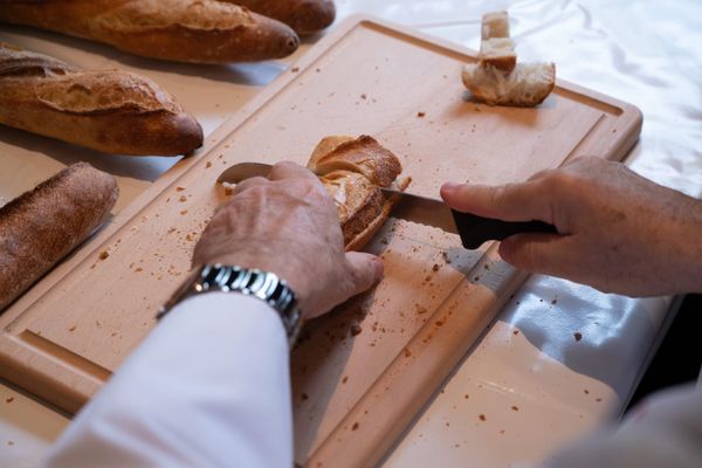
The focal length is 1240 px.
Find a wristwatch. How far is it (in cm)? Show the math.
Location: (245, 287)
Edge pixels: (186, 280), (296, 302)
Apparent size = √((296 - 186)² + (302 - 280)²) = 112 px
Real size ≈ 7.1 cm
Depth = focal length × real size / apparent size = 1240 × 7.1 / 112 = 78.6 cm
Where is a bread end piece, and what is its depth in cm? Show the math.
Location: (510, 84)
Edge pixels: (463, 83), (555, 83)
Apparent size = 555 - 463 = 92 px
Real size ≈ 8.0 cm
Depth = focal length × real size / apparent size = 1240 × 8.0 / 92 = 107.8 cm
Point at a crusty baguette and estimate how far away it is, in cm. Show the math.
Location: (357, 183)
Edge pixels: (345, 136), (370, 239)
Apparent size = √((370 - 345)² + (239 - 136)²) = 106 px
Real size ≈ 8.2 cm
Depth = focal length × real size / apparent size = 1240 × 8.2 / 106 = 95.9 cm
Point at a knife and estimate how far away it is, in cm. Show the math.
Location: (422, 212)
Edge pixels: (226, 170), (553, 233)
Apparent size = √((553 - 226)² + (233 - 170)²) = 333 px
Real size ≈ 25.4 cm
Depth = focal length × real size / apparent size = 1240 × 25.4 / 333 = 94.6 cm
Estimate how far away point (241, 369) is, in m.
0.733
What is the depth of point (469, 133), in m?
1.068
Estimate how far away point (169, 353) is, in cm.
73.4
